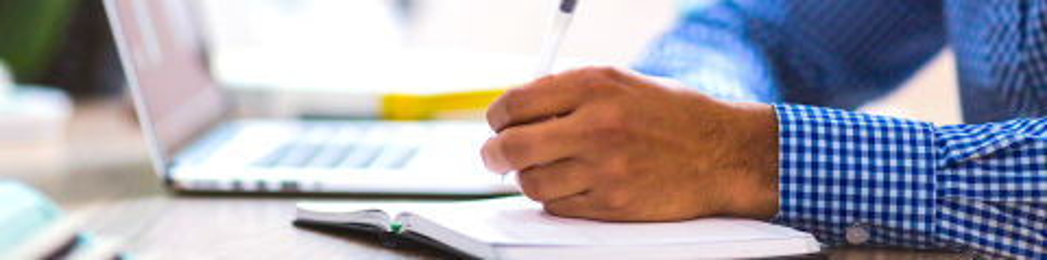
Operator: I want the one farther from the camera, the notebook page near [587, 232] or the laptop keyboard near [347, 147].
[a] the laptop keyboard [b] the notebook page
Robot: a
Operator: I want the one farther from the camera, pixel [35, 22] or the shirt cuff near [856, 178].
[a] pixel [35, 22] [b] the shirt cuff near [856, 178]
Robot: a
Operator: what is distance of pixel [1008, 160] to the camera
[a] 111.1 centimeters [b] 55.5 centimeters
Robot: b
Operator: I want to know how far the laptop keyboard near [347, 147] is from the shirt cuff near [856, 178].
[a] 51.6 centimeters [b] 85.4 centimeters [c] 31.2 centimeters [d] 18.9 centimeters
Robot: c
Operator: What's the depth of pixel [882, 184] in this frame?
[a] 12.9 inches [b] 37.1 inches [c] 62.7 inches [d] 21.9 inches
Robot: d
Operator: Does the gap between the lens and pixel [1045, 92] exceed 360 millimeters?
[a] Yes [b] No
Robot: a
